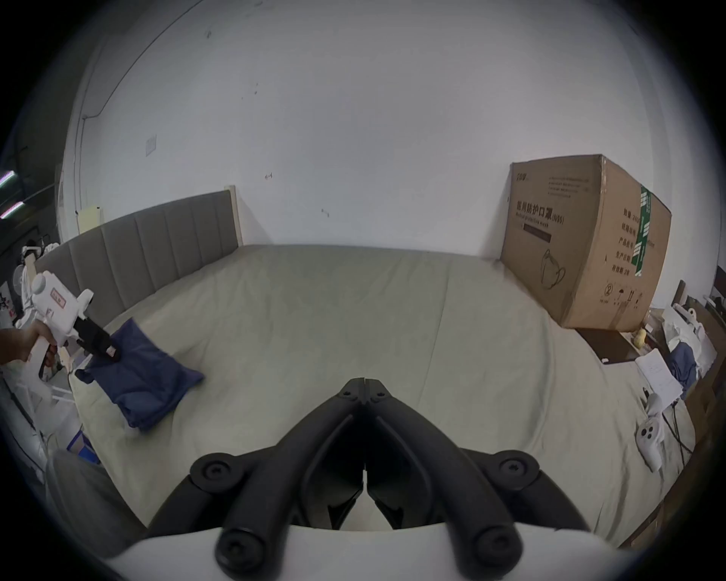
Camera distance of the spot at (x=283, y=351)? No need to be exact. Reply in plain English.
The spot at (x=283, y=351) sits about 402 millimeters away.
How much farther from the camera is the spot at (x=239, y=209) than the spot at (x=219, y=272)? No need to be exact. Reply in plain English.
The spot at (x=239, y=209) sits 353 millimeters further back.
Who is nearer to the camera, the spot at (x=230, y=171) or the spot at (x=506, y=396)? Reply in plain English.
The spot at (x=506, y=396) is nearer.
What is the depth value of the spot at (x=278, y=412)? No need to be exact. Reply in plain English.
Roughly 279 millimeters from the viewpoint.
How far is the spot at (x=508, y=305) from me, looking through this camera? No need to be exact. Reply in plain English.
About 557 millimeters.
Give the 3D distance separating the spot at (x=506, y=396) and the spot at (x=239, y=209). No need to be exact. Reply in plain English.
Roughly 1493 millimeters.
